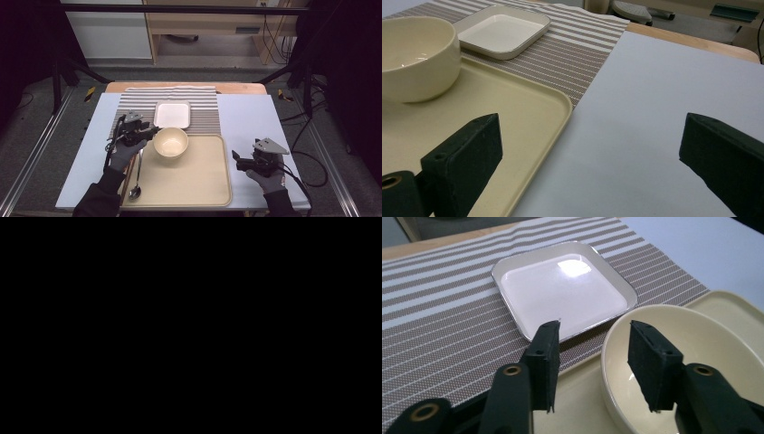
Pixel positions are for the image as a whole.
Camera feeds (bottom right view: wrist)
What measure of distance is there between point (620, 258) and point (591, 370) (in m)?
0.20

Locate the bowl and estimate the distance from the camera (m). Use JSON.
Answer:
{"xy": [700, 353], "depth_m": 0.180}

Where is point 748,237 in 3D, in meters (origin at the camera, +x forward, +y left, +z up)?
(0.403, -0.356, 0.179)

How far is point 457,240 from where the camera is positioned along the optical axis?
0.34 m

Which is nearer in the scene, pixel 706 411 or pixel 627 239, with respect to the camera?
pixel 706 411

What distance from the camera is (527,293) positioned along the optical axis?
0.847 feet

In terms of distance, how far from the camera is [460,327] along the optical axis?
0.22 meters

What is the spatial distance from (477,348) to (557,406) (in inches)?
4.05

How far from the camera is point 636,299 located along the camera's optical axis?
245mm

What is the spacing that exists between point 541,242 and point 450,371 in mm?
236

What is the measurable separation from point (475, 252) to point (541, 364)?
29.1 cm

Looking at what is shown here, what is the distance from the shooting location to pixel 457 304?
0.787 feet

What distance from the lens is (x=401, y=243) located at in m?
1.08

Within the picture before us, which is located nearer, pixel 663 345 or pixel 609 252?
pixel 663 345

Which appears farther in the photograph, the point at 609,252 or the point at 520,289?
the point at 609,252

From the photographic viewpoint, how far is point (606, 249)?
1.089 ft

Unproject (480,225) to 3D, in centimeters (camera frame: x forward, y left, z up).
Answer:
(141.7, 65.6, 70.6)

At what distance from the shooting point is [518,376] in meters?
0.07
